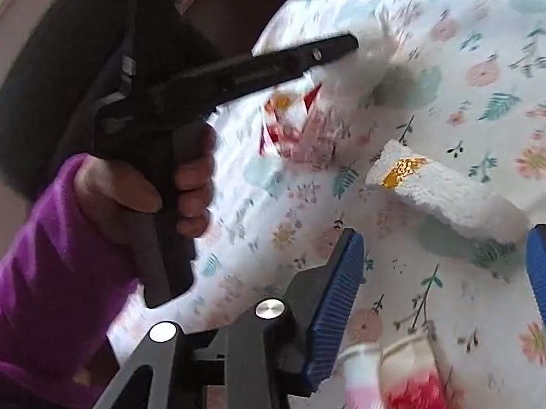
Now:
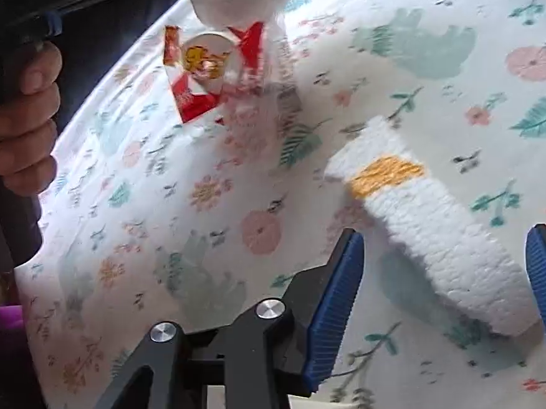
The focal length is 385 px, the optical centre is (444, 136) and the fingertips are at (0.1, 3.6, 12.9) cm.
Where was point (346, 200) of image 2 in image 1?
[382, 196]
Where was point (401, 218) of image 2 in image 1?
[420, 190]
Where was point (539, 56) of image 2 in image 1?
[486, 68]
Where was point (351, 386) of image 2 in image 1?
[418, 321]
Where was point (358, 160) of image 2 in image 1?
[384, 169]
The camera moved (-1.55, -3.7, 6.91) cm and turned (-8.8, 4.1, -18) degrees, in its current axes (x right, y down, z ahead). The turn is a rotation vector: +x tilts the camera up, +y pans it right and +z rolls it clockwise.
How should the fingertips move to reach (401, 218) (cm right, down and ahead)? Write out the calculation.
Match in image 1: (420, 190)
Lens distortion: small
With the camera's turn undone = (420, 190) rotated by (8.8, -4.1, 18) degrees = (387, 117)
Shift in y = 117 - 218 = -101 px
Pixels from centre = 117 - 136 = -19 px
Depth = (focal length × move down - pixels from centre × move ahead) / shift = (385 × (-3.7) - (-19) × 6.91) / (-101) = (-1424.5 - (-131.29)) / (-101) = -1293.21 / (-101) = 12.8 cm
Right of the camera = (x - centre x) × depth / focal length = (401 - 444) × 12.8 / 385 = -1.4 cm
Down from the camera = (y - centre y) × depth / focal length = (218 - 136) × 12.8 / 385 = 2.7 cm
Offset = (right, down, depth) - fingertips = (-1.4, 2.7, 12.8) - (0.1, 3.6, 12.9) = (-1.5, -0.9, -0.1) cm
Between the fingers? yes
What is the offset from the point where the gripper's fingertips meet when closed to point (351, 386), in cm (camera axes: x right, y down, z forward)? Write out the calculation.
Match in image 1: (418, 321)
Lens distortion: too large to triangulate
Depth ≈ 11.7 cm
Right of the camera ≈ -3.4 cm
Down from the camera ≈ 9.2 cm
Offset = (right, down, depth) - fingertips = (-3.4, 9.2, 11.7) - (0.1, 3.6, 12.9) = (-3.5, 5.6, -1.2) cm
Between the fingers? no
